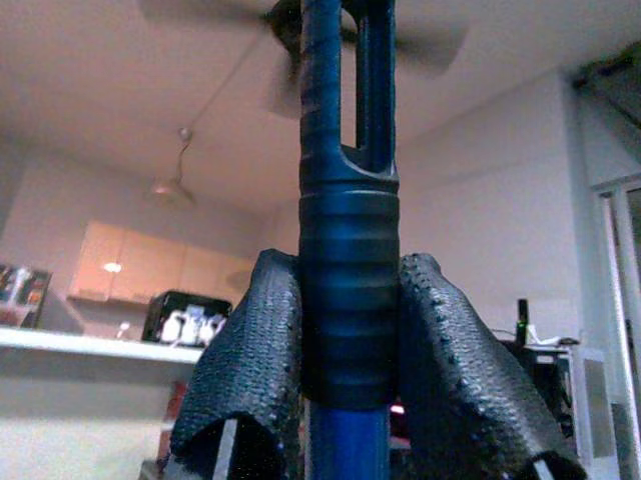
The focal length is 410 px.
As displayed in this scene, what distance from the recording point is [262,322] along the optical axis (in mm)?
67

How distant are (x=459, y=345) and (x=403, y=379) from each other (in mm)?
22

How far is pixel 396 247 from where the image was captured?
3.41 inches

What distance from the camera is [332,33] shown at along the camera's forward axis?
8.5cm

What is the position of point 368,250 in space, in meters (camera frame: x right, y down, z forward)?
(0.009, 0.003, 0.082)

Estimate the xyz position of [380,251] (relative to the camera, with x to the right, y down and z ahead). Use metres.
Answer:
(0.012, 0.004, 0.083)

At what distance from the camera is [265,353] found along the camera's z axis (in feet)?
0.200

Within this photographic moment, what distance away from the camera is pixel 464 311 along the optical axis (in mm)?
72

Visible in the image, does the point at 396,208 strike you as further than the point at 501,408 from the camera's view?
Yes

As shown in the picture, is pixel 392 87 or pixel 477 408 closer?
pixel 477 408

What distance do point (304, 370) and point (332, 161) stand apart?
0.147 feet

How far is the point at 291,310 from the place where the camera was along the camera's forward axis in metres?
0.074

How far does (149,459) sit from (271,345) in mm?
1231

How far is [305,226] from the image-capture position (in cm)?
8.7

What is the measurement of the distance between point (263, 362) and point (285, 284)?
0.075 ft

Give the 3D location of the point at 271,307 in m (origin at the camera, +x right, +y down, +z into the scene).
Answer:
(-0.009, 0.013, 0.072)

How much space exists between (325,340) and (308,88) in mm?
52

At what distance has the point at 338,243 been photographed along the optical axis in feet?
0.270

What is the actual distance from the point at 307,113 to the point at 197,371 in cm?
5.4

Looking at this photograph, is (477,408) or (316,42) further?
(316,42)

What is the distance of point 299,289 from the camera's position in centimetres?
8.4
